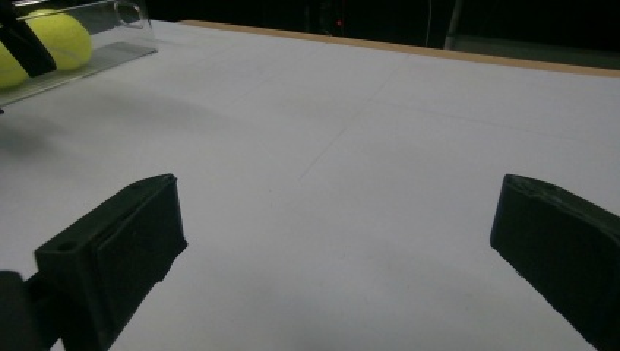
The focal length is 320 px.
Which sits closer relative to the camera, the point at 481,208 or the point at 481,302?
the point at 481,302

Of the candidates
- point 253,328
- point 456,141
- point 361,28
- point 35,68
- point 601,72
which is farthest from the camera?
point 361,28

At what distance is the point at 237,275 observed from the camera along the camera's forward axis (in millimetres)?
159

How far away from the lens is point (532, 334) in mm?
133

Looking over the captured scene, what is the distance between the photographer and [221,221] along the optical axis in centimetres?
18.8

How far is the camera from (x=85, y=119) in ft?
0.957

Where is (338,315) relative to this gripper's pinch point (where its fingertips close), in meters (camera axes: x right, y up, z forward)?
(0.004, -0.054, 0.030)

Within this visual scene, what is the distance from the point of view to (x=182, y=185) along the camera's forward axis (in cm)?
21.5

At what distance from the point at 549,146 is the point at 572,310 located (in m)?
0.216

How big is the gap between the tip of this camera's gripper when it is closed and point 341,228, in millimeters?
74

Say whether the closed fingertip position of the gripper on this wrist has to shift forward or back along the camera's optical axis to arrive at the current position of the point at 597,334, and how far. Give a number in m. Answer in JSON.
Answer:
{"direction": "back", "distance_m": 0.046}

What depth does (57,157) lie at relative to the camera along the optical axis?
0.802 feet

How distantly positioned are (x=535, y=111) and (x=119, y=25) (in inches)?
18.33

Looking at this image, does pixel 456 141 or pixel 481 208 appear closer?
pixel 481 208

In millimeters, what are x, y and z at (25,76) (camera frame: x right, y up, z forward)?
(-303, 107, 337)

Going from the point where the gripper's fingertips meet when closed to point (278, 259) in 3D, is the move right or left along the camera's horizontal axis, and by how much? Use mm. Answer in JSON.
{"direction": "left", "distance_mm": 25}

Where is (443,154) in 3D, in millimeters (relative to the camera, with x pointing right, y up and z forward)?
(101, 16, 236)

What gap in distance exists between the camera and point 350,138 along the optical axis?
0.840 ft

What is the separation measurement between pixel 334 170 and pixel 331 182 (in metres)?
0.013

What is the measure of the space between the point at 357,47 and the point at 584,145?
11.16 inches

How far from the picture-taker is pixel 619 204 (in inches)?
7.57

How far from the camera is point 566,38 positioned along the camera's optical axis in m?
1.173

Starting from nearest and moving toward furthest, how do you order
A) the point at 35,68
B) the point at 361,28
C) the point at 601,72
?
1. the point at 35,68
2. the point at 601,72
3. the point at 361,28

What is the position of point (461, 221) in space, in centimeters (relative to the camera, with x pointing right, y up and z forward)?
(8.9, -2.6, 18.4)

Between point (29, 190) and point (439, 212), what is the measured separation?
0.268m

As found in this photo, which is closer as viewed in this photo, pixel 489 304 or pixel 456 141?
pixel 489 304

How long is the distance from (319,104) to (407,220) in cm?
15.8
